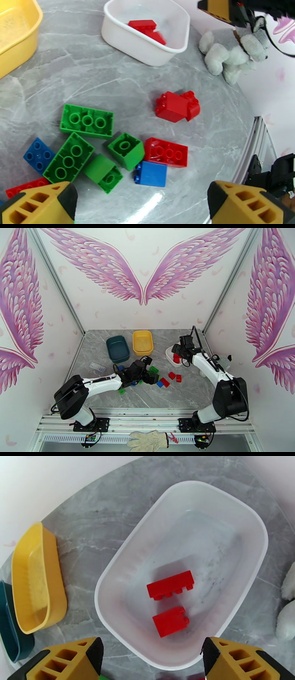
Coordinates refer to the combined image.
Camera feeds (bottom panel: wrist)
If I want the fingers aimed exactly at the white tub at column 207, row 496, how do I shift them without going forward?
8.3 cm right, then 8.7 cm up
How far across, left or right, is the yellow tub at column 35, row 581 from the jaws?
30.5 cm left
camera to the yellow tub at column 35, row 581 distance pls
31.7 cm
